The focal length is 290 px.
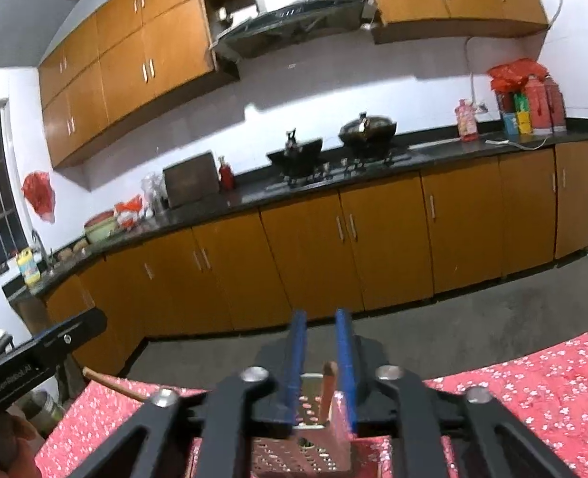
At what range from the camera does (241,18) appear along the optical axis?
5.031 feet

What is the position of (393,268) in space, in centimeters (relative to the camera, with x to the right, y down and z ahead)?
(49.4, 14.8, 140.0)

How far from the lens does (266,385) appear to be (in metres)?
0.074

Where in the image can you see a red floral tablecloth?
(559,391)

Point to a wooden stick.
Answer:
(329, 386)

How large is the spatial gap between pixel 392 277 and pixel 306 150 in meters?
0.780

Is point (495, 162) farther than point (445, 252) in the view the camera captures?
No

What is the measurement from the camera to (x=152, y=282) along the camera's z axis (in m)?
1.658

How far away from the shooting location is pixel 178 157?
77.19 inches

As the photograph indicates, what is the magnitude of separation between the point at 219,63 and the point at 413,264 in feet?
4.950

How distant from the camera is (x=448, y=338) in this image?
3.843 ft

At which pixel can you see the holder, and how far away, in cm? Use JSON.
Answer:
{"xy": [305, 453], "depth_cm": 23.6}

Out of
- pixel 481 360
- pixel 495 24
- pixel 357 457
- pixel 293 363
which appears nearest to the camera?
pixel 293 363

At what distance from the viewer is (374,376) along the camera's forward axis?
0.075m

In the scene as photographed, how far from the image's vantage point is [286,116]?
1750 millimetres

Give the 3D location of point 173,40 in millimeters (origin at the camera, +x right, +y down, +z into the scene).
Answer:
(-732, -1141, 1311)

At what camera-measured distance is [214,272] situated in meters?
1.551

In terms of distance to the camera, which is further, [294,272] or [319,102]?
[319,102]

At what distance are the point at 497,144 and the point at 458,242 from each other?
549 mm

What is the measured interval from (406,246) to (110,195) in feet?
7.662
